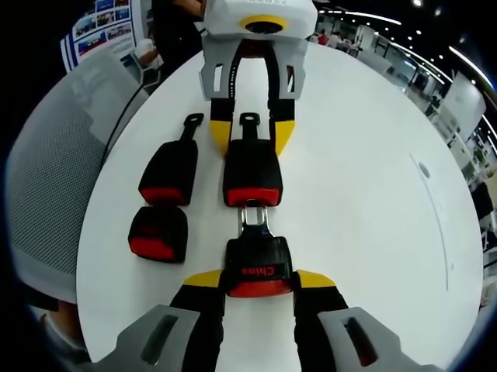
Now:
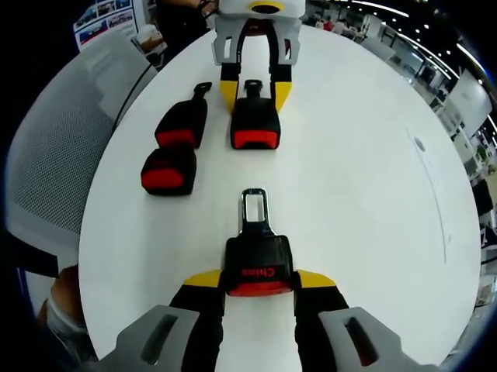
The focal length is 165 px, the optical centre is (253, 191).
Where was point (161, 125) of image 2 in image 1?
[145, 177]
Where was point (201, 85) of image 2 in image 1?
[192, 117]
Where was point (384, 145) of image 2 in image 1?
[390, 181]
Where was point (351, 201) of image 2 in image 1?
[356, 258]
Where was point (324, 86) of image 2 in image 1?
[328, 115]
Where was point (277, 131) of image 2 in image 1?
[279, 187]
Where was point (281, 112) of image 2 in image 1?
[282, 154]
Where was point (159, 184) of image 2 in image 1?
[148, 253]
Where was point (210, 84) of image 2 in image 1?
[201, 116]
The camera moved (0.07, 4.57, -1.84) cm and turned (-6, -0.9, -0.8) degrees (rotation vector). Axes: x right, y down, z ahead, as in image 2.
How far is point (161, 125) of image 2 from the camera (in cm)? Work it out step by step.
Match in image 1: (145, 177)
Lens distortion: too large to triangulate
Estimated depth ≈ 15.4 cm
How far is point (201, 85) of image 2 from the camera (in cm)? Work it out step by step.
Match in image 1: (192, 117)
Lens distortion: too large to triangulate
Estimated depth ≈ 23.1 cm
